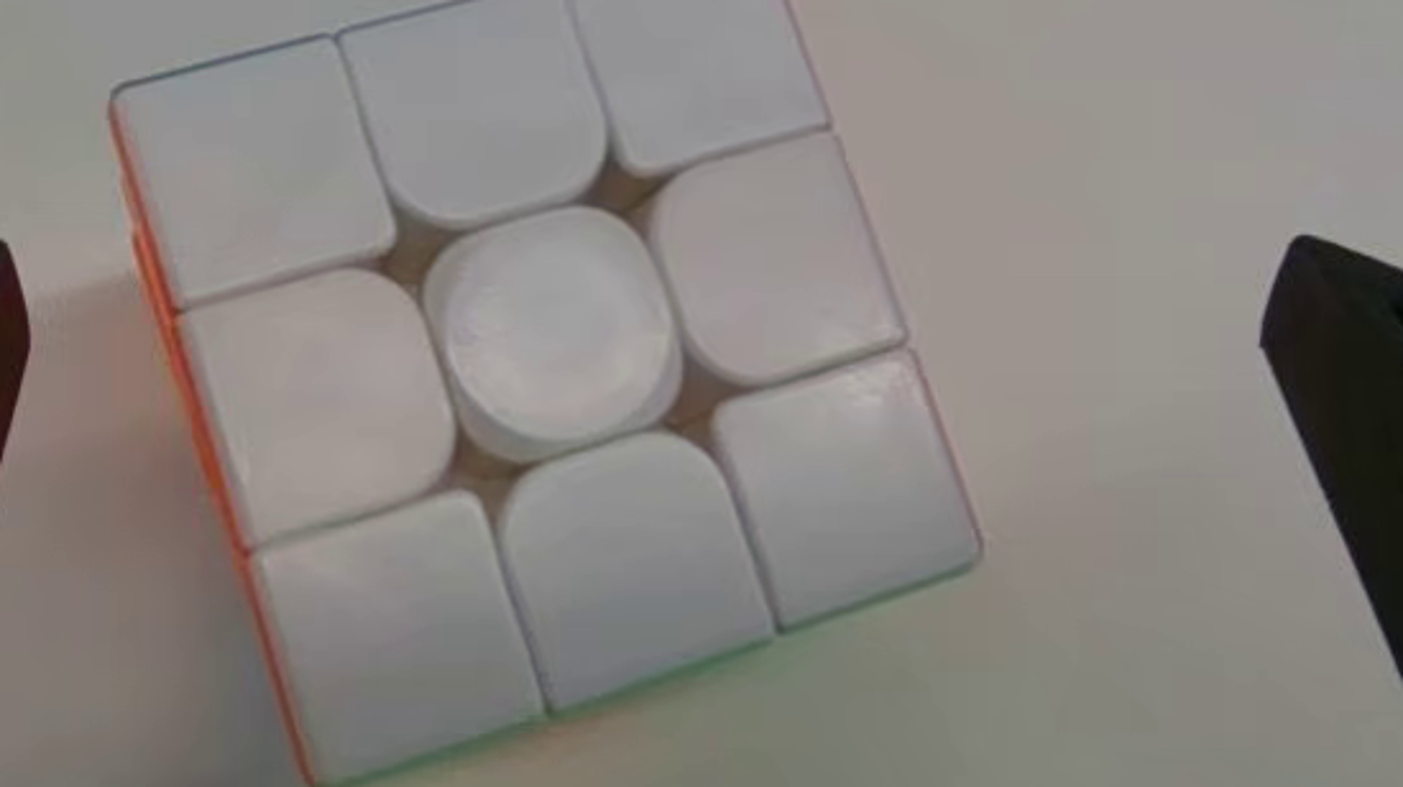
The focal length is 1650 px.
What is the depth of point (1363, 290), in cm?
10.8
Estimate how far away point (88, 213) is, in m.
0.180
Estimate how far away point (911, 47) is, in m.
0.199
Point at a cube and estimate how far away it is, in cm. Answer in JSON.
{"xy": [525, 302], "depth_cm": 12.6}
